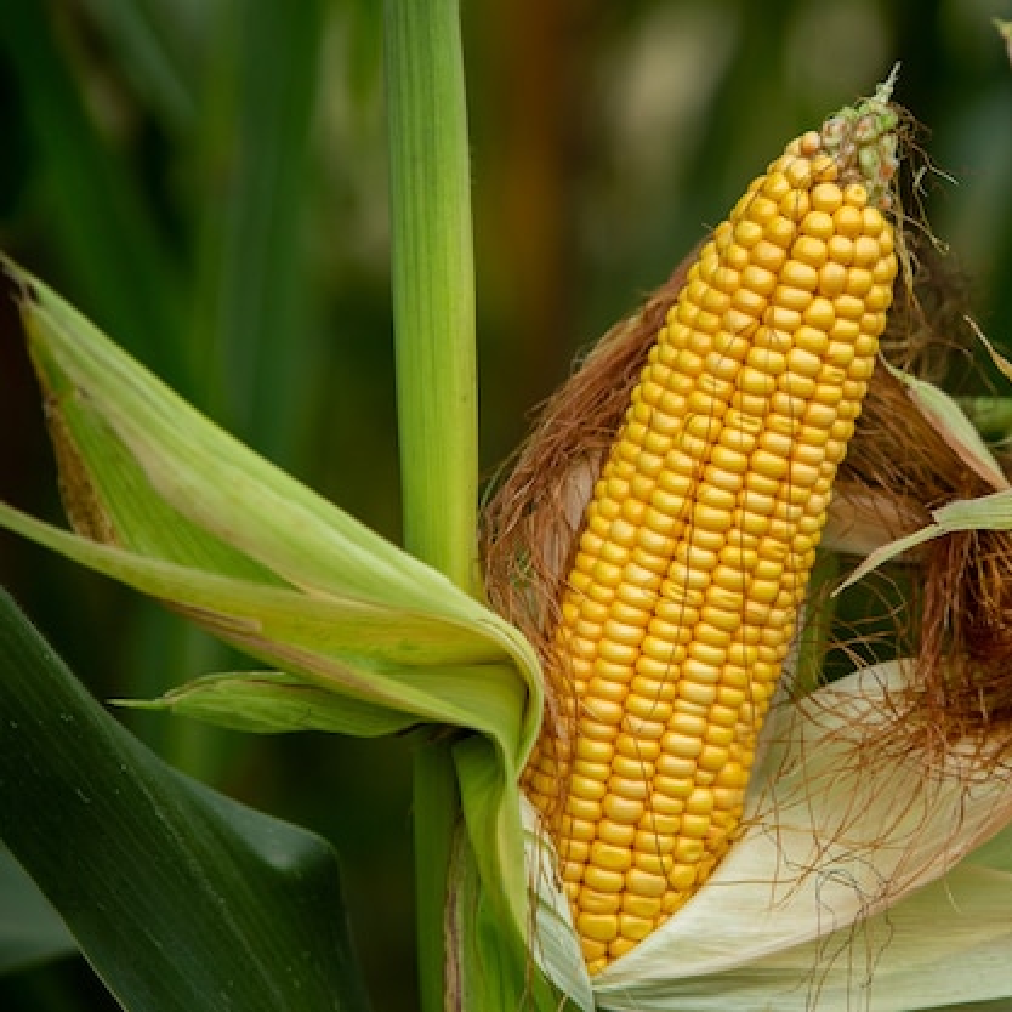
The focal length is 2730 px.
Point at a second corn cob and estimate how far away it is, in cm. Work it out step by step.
Position in the image: (714, 532)
Endpoints: (590, 962), (845, 110)
Size in pixels = sqrt((845 - 590)^2 + (962 - 110)^2) = 889 px
Actual size ≈ 17.4 cm
Depth = focal length * actual size / size in pixels = 2730 * 17.4 / 889 = 53.4 cm
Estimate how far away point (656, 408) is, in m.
0.534
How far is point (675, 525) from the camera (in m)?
0.534
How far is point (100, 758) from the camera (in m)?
0.526
